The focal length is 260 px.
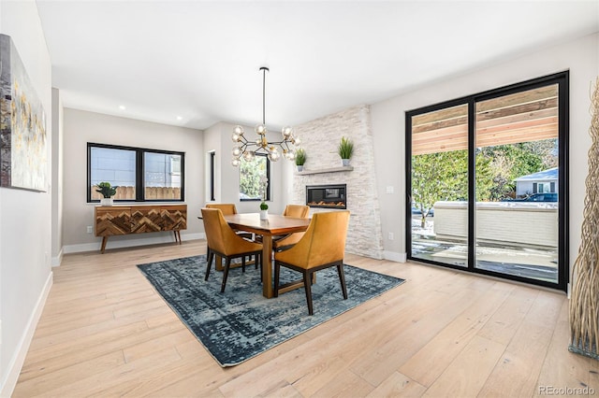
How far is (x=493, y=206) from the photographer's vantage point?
10.7 ft

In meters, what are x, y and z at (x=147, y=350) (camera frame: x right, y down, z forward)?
(-1.01, 1.01, 1.75)

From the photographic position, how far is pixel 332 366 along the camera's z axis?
158cm

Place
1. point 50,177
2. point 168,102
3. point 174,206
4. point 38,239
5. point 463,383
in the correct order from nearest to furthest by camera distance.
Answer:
point 463,383 < point 38,239 < point 50,177 < point 168,102 < point 174,206

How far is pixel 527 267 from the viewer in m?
3.06

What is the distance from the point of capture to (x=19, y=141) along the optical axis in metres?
1.47

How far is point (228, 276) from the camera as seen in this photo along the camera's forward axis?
3291 millimetres

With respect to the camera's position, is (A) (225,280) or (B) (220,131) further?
(B) (220,131)

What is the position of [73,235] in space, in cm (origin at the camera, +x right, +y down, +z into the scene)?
(-408, 67, 475)

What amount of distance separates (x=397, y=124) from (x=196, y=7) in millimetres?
3142

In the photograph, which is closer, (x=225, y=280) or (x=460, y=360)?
(x=460, y=360)

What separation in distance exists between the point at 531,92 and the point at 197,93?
4.34 meters

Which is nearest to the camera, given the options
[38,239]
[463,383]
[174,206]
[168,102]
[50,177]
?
[463,383]

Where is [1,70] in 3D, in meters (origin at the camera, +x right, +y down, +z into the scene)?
(-1.36, -0.59, 1.21)

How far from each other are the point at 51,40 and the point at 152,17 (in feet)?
4.12

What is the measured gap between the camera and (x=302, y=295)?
266cm

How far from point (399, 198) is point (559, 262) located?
6.27 ft

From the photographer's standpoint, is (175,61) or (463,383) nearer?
(463,383)

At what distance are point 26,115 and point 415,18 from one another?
3.00 meters

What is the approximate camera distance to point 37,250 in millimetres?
2270

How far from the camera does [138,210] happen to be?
191 inches

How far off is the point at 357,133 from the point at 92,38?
3.66 meters

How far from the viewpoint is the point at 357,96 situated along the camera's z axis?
13.6 feet
